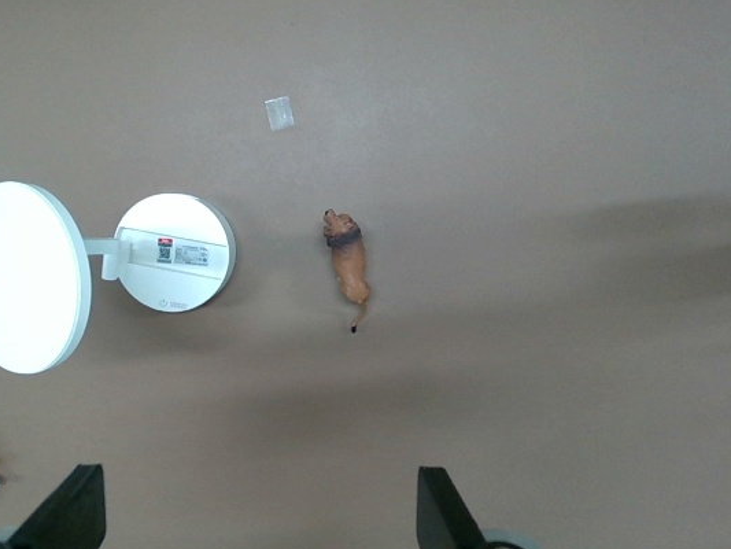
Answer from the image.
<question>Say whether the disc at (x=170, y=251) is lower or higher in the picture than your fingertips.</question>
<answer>Higher.</answer>
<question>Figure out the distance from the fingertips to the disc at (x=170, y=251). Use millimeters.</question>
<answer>391 mm.</answer>
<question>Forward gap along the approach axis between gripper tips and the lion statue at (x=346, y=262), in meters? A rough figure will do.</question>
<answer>0.34 m.</answer>
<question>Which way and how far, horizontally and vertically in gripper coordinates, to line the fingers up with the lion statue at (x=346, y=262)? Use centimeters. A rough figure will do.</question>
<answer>Right: 6 cm and up: 5 cm.</answer>
